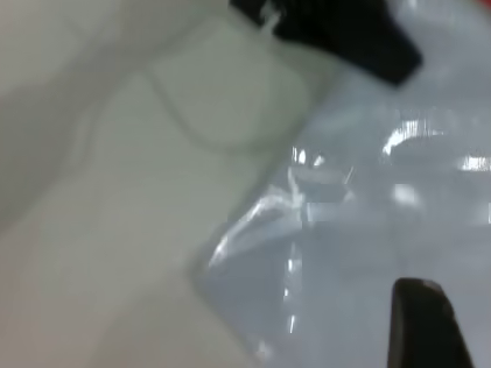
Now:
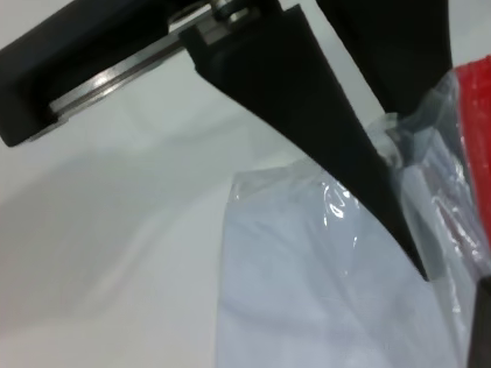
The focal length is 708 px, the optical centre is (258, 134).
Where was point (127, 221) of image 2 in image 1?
[115, 237]
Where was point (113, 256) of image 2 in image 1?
[107, 270]
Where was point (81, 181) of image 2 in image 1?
[52, 204]
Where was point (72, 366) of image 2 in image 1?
out of view
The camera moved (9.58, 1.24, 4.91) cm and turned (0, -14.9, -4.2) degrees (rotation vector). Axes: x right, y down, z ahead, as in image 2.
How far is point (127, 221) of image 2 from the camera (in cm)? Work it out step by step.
Same point in image 1: (115, 237)
Lens distortion: small
Corrected for the turn = (115, 237) rotated by (0, 14.9, 4.2) degrees = (294, 231)
Parallax in x = 294 - 127 = 167 px
Pixels from centre = 294 - 258 = 36 px
Depth = (focal length * move right - pixels from centre * move ahead) / parallax = (708 * 9.58 - 36 * 4.91) / 167 = (6782.64 - 176.76) / 167 = 6605.88 / 167 = 39.6 cm
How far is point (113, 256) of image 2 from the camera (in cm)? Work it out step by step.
Same point in image 1: (107, 270)
Lens distortion: small
Corrected for the turn = (107, 270) rotated by (0, 14.9, 4.2) degrees = (284, 262)
Parallax in x = 284 - 113 = 171 px
Pixels from centre = 284 - 258 = 26 px
Depth = (focal length * move right - pixels from centre * move ahead) / parallax = (708 * 9.58 - 26 * 4.91) / 171 = (6782.64 - 127.66) / 171 = 6654.98 / 171 = 38.9 cm
